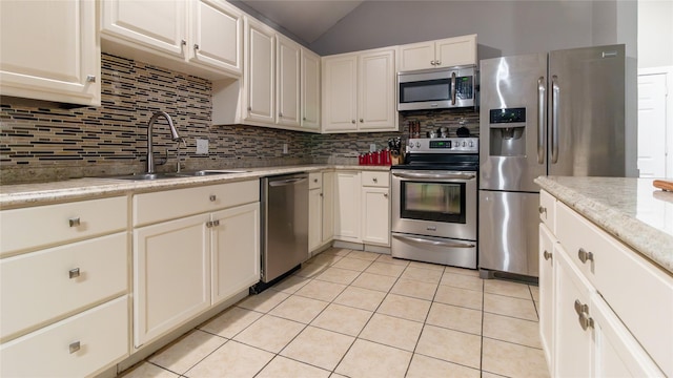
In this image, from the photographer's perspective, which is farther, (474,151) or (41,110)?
(474,151)

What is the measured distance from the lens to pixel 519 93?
8.54 feet

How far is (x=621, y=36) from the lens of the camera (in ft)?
9.66

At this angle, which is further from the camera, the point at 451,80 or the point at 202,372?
the point at 451,80

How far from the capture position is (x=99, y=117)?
193cm

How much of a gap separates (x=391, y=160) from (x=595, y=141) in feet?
5.83

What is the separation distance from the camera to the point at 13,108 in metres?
1.57

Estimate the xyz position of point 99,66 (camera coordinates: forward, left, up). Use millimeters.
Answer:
(1636, 1164, 602)

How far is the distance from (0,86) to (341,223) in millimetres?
2733

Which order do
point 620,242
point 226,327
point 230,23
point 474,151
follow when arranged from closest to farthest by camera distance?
point 620,242
point 226,327
point 230,23
point 474,151

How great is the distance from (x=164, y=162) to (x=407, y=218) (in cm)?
211

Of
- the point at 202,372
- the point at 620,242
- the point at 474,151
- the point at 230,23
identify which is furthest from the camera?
the point at 474,151

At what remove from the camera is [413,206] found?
3.14 meters

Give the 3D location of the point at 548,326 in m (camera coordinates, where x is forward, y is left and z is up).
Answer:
(1.38, -0.88, -0.57)

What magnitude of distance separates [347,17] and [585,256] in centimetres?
405

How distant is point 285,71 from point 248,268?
6.25ft

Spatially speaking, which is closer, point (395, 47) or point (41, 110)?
point (41, 110)

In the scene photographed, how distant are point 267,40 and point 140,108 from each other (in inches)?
49.5

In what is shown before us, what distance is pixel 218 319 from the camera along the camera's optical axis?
6.68ft

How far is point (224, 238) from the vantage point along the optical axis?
2.01 meters

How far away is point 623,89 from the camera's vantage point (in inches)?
93.4

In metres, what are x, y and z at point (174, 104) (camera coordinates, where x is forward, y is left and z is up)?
(2.41, 1.17, 0.61)

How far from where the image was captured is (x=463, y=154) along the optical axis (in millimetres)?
3189
